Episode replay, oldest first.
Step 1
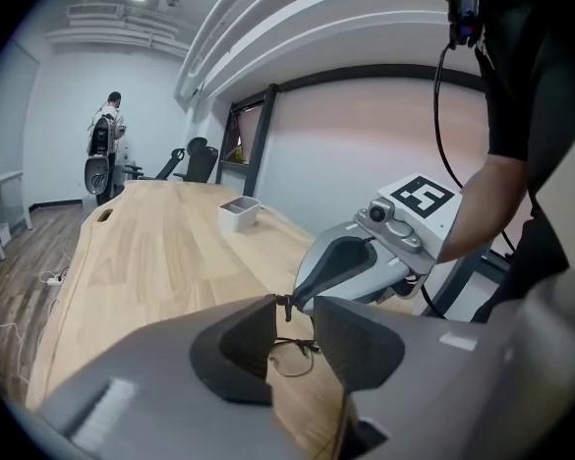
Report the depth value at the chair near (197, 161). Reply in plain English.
The z-distance from the camera to the chair near (197, 161) is 1102 mm.
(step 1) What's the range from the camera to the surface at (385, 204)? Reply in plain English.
The surface at (385, 204) appears at a camera distance of 136 mm.
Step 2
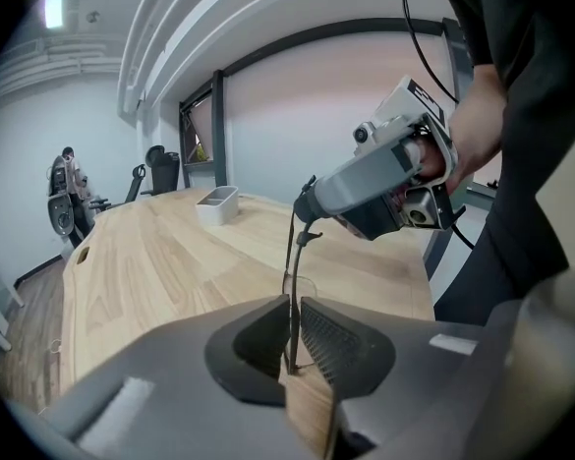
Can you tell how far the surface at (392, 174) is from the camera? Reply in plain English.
The distance between the lens and the surface at (392, 174) is 80 mm.
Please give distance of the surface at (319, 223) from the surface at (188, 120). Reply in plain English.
The vector from the surface at (319, 223) to the surface at (188, 120) has a length of 2449 mm.
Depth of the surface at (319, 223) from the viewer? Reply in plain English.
Relative to the camera, the surface at (319, 223) sits at a depth of 431 mm.
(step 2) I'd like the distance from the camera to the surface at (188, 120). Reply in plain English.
The distance from the camera to the surface at (188, 120) comes out to 1583 mm.
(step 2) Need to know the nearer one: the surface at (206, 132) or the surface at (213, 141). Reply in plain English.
Of the surface at (206, 132) and the surface at (213, 141), the lower depth value goes to the surface at (213, 141).
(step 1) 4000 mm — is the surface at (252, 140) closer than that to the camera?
yes
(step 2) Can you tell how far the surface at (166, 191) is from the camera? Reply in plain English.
The surface at (166, 191) is at a depth of 1064 mm.
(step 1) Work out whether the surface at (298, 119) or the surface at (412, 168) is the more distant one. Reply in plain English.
Comparing the surface at (298, 119) with the surface at (412, 168), the object at greater depth is the surface at (298, 119).
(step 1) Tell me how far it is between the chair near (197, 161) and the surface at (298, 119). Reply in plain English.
The distance of the chair near (197, 161) from the surface at (298, 119) is about 939 mm.
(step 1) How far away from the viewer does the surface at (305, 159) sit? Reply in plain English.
The distance from the camera to the surface at (305, 159) comes out to 1090 mm.
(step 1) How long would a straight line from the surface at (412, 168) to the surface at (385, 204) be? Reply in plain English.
The surface at (385, 204) lies at a distance from the surface at (412, 168) of about 809 mm.
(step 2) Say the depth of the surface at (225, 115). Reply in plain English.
The camera sees the surface at (225, 115) at a depth of 1156 mm.
